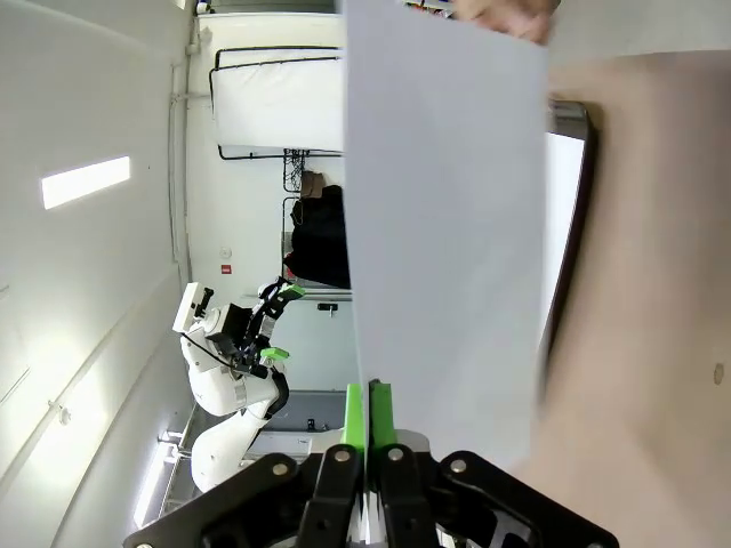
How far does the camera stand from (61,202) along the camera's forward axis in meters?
1.897

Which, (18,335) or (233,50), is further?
(233,50)

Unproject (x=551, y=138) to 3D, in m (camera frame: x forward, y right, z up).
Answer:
(0.461, 0.228, 0.185)

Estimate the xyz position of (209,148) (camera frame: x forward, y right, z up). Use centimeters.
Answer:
(391.5, -166.0, 143.0)

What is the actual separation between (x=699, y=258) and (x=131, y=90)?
3538 mm

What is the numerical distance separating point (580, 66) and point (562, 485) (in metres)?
0.497

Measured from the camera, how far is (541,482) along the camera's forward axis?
468mm

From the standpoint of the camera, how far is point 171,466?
346.3cm

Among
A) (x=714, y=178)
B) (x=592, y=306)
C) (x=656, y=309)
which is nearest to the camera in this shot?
(x=714, y=178)

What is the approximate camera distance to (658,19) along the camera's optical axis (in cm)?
25.4

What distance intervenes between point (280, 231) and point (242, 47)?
1.975 meters

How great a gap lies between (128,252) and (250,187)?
5.178 feet

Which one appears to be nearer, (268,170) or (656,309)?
(656,309)

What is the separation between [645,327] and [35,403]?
249.7 centimetres

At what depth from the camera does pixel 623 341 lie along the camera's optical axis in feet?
1.137

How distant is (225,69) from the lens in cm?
338.1

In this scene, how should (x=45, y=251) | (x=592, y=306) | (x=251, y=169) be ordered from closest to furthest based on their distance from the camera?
(x=592, y=306)
(x=45, y=251)
(x=251, y=169)

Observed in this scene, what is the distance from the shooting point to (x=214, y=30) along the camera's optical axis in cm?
340.5

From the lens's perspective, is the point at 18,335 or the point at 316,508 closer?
the point at 316,508

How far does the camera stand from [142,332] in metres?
3.153

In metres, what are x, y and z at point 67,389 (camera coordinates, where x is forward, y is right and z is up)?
(1.931, -1.787, -0.613)

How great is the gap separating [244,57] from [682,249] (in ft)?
13.261

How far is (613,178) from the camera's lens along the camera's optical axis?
0.358 metres
